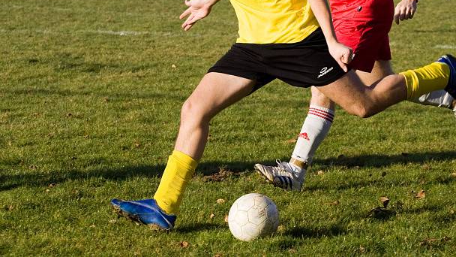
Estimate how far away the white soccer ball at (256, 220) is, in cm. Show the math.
Endpoints: (227, 217), (279, 217)
Real size: about 26.9 cm
Size in pixels = 279 - 227 = 52 px
Focal length: about 1470 px
Distance from the camera = focal length * real size / size in pixels = 1470 * 26.9 / 52 = 760.4 cm
